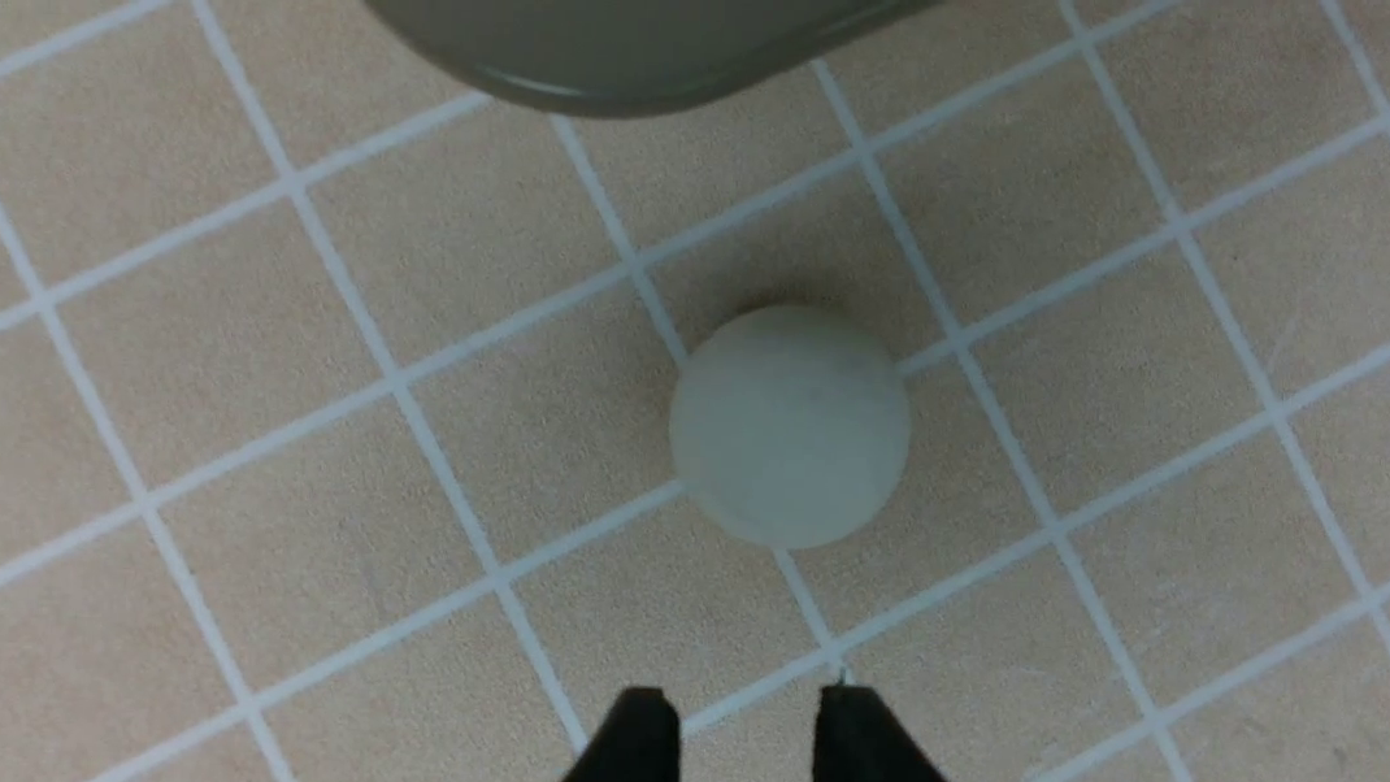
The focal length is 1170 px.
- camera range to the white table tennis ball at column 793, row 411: 18.1 cm
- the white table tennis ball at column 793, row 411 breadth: 3.8 cm
